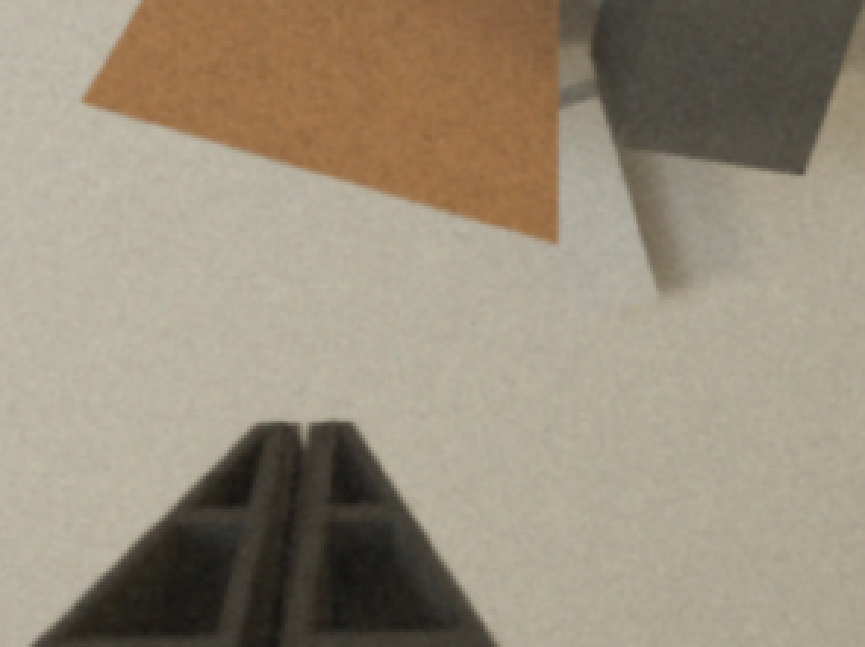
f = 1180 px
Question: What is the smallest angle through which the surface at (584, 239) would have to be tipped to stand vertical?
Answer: 90°

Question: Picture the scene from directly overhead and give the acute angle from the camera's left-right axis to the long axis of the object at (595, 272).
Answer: 71°

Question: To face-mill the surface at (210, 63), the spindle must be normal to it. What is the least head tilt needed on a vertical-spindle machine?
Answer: 78°

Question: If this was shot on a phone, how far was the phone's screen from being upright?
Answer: 58°

